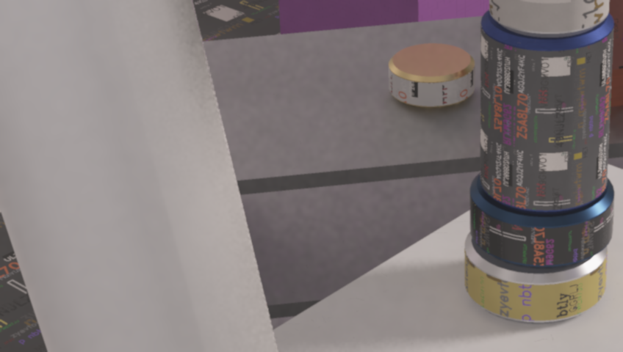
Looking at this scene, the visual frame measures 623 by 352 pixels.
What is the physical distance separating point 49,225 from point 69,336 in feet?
0.15

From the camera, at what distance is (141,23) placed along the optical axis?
0.51m

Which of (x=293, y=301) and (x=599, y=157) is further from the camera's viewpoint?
(x=293, y=301)

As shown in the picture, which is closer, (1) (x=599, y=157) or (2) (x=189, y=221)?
(2) (x=189, y=221)

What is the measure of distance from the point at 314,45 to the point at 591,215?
34.42 inches

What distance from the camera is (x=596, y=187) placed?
1004mm

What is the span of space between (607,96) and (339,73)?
81.5cm

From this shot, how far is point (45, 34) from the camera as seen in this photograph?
499 millimetres

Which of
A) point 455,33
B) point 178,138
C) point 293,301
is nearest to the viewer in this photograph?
point 178,138

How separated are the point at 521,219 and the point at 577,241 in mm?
35

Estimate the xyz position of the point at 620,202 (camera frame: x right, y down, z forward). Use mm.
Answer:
(203, 17, 1151)

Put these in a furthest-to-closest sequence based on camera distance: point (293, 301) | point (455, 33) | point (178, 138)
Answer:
point (455, 33) → point (293, 301) → point (178, 138)

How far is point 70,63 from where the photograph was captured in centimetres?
50.5

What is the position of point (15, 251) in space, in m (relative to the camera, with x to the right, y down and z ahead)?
(-0.096, 0.024, 0.568)

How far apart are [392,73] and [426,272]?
2.126ft

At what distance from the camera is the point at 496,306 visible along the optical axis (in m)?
1.03

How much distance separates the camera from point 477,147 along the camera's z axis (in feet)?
5.36

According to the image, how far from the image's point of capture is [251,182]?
160.1cm

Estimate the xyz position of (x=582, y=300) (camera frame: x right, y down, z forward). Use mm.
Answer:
(159, 73, 1026)

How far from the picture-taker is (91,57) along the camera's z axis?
506mm

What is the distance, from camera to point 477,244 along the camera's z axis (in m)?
1.03

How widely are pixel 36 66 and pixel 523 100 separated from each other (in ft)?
1.65
